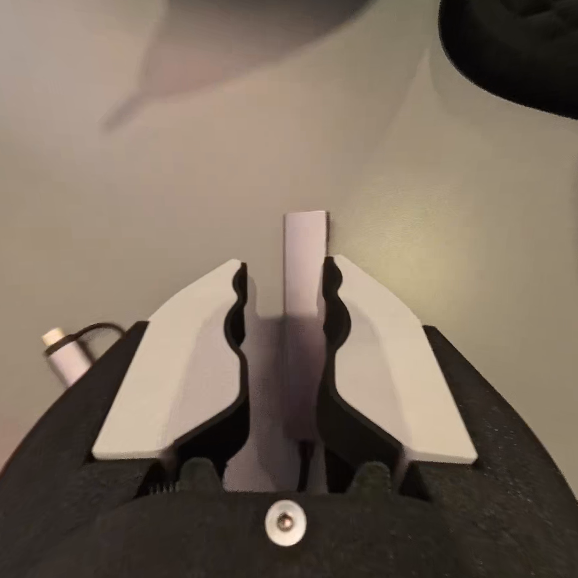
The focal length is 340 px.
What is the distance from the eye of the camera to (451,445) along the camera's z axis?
6.4cm

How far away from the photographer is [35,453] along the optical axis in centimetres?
6.2

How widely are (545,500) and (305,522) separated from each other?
0.041 m

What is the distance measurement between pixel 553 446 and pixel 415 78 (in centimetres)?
17.8

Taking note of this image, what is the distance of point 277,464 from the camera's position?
164 millimetres

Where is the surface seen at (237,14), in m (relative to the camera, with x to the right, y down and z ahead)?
(-0.028, -0.148, 0.181)

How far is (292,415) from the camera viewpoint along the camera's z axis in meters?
0.158

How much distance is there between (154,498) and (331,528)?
0.088 feet

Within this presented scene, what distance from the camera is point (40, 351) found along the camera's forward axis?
18.7 centimetres

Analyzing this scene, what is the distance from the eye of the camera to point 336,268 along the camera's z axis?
120mm

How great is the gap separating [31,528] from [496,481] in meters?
0.075

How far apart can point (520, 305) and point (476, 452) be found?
0.372 feet

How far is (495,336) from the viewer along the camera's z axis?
0.152 metres

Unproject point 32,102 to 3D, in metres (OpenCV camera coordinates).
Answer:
(-0.151, -0.110, 0.199)

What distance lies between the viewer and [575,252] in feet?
0.487

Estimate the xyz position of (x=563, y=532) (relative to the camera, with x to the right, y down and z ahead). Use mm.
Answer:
(42, 38, 53)

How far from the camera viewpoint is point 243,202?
0.572 ft
